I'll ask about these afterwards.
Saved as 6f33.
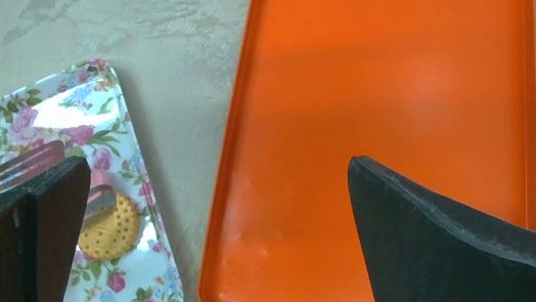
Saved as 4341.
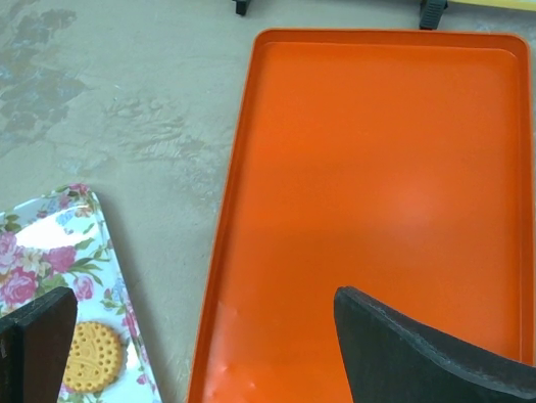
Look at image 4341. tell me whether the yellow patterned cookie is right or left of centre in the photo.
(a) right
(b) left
(b)
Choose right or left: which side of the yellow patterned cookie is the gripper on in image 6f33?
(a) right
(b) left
(a)
